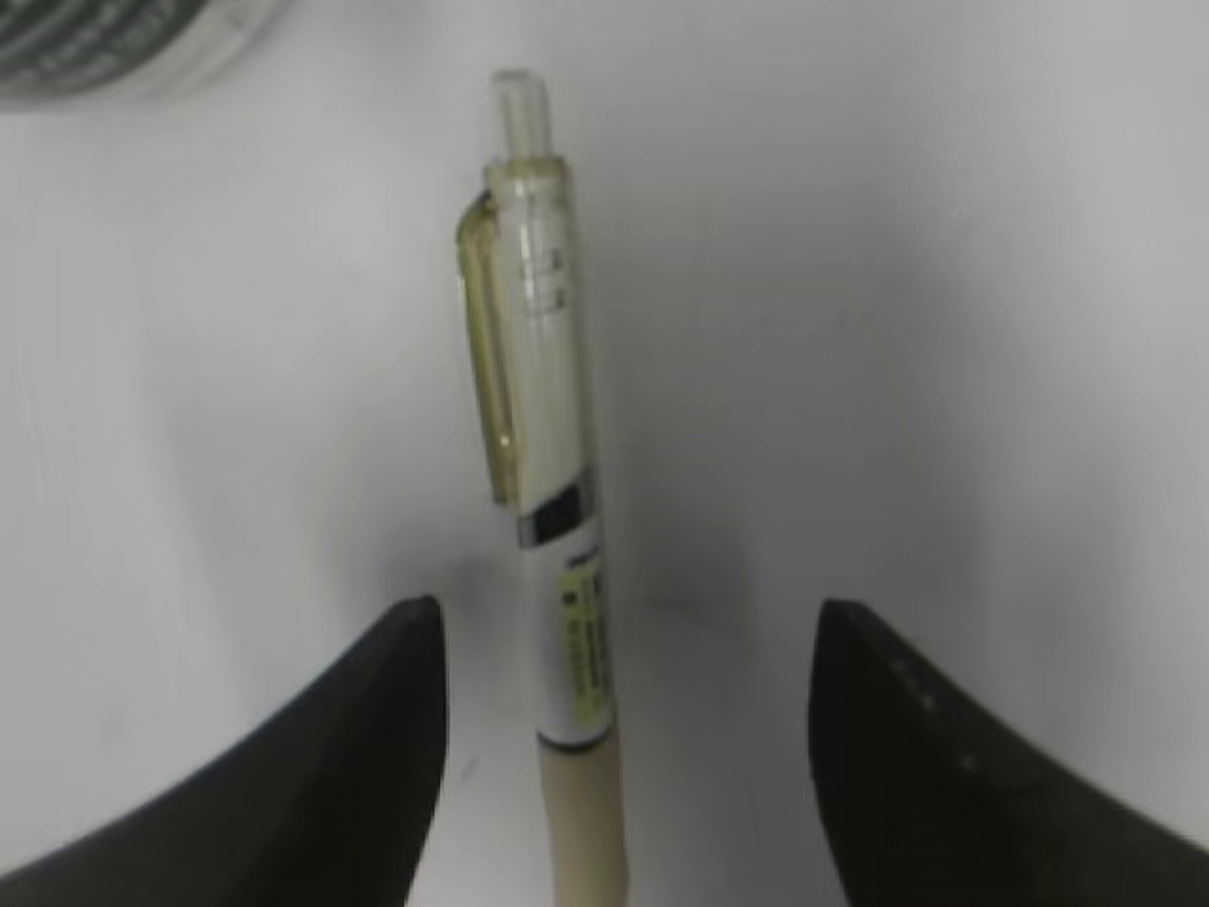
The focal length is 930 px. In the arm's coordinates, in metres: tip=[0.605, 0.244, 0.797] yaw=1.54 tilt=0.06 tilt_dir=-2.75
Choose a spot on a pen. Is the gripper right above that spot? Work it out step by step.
Pen: at (550, 492)
Where the gripper would land: (624, 590)
Gap right in the image ≈ -0.011 m
Gap up in the image ≈ 0.018 m
Image right, in the arm's axes = (cos(yaw), sin(yaw)) = (cos(1.54), sin(1.54)) = (0.031, 1.000)
Image up, in the arm's axes = (-sin(yaw), cos(yaw)) = (-1.000, 0.031)
Move = gap right * image right + gap up * image up = -0.011 * (0.031, 1.000) + 0.018 * (-1.000, 0.031) = (-0.018, -0.010) m
Target = tip + move = (0.605, 0.244) + (-0.018, -0.010) = (0.587, 0.234) m
Length of the move = sqrt((-0.018)^2 + (-0.010)^2) = 0.021 m
Lined up (within 0.02 m)? 0.021 >= 0.02, so no
